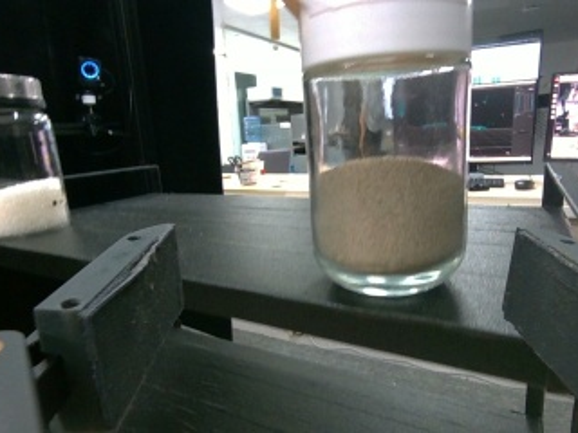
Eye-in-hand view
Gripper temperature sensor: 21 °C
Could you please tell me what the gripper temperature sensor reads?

It reads 21 °C.

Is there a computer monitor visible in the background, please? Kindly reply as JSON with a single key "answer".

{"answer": "yes"}

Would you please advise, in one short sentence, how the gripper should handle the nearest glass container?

Please grip it gently around its glass sides and keep it upright, as glass can break.

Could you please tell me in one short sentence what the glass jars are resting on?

The glass jars are resting on a dark shelf.

depth of the white-powder jar near x=8, y=157

~0.8 ft.

